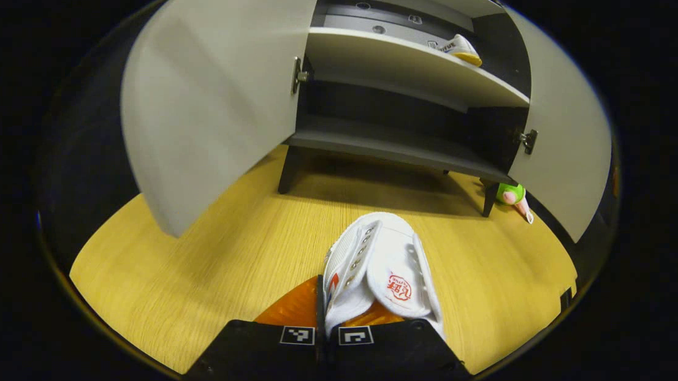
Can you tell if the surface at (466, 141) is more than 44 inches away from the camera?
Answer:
no
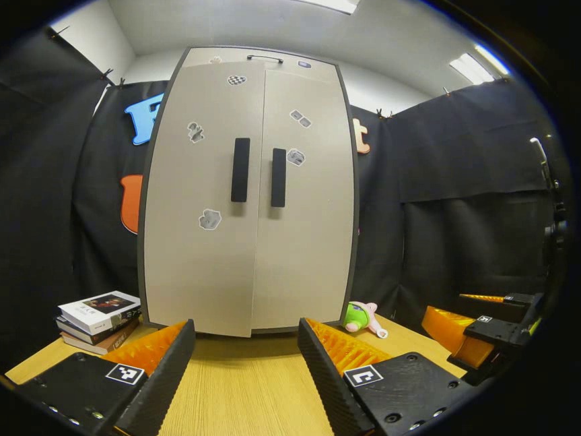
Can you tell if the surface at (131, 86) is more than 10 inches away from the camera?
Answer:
yes
